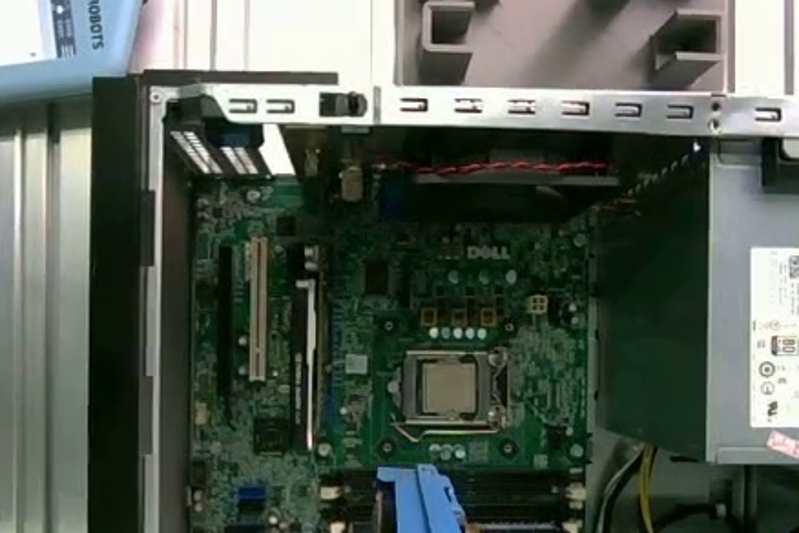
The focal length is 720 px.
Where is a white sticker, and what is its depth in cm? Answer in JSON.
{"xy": [796, 283], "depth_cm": 31.0}
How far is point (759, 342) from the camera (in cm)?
30.9
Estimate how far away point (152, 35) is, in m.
0.454
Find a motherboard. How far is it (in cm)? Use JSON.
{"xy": [367, 338], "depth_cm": 44.5}
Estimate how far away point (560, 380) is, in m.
0.449
